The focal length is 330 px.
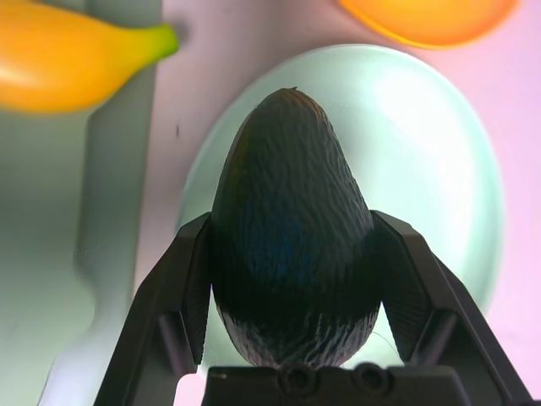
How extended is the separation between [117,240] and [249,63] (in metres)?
0.109

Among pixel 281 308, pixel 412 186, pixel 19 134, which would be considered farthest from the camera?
pixel 412 186

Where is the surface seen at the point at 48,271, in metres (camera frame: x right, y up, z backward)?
(-0.096, -0.031, -0.145)

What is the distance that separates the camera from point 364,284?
9.9 cm

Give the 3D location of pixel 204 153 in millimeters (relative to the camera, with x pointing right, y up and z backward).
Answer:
(-30, 25, -166)

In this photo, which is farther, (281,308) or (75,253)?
(75,253)

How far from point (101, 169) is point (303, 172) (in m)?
0.098

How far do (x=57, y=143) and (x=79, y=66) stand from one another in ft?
0.129

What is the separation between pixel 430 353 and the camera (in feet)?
0.279

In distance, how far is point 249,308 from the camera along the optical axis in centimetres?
9.7

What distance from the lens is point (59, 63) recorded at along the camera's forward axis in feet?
0.377

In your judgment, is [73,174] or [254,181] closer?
[254,181]

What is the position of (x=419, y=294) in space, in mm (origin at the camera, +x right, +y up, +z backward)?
(40, -24, -85)

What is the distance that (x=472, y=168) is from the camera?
209 mm

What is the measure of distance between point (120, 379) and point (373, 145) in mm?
173

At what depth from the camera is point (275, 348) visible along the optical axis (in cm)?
9.8

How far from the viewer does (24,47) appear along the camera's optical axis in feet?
0.360

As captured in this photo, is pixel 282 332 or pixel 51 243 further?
pixel 51 243

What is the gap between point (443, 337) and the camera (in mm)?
81

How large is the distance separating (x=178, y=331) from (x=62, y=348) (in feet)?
0.341

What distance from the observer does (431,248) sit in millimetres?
212

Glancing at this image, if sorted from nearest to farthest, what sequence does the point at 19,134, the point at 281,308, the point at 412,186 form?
the point at 281,308
the point at 19,134
the point at 412,186

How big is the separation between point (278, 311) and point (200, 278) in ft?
0.082
